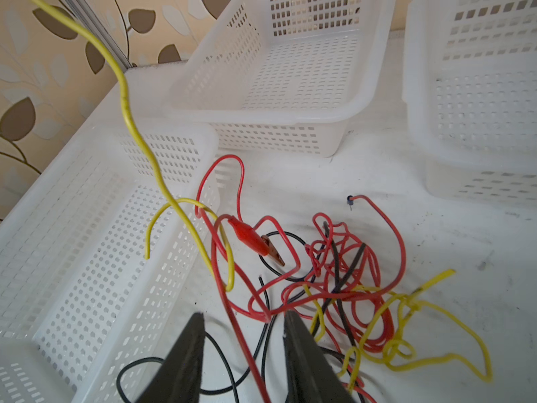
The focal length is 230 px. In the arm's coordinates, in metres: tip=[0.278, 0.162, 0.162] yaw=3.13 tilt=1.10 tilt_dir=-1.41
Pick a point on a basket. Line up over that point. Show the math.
Basket: at (281, 74)
Where the gripper would land: (291, 344)
Offset right in the picture ≈ 0.033 m, ignoring height (the point only appears left of the landing spot because of the viewpoint)
Offset up in the picture ≈ 0.400 m
Picture right, in the arm's axes = (cos(yaw), sin(yaw)) = (cos(3.13), sin(3.13)) = (-1.000, 0.012)
Picture up, in the arm's axes = (-sin(yaw), cos(yaw)) = (-0.012, -1.000)
Move = offset right × picture right + offset up × picture up = 0.033 × (-1.000, 0.012) + 0.400 × (-0.012, -1.000) = (-0.038, -0.400) m
New position = tip + move = (0.278, 0.162) + (-0.038, -0.400) = (0.240, -0.238) m
Distance to move = √((-0.038)² + (-0.400)²) = 0.402 m
Lined up already (within 0.02 m)? 0.402 ≥ 0.02, so no
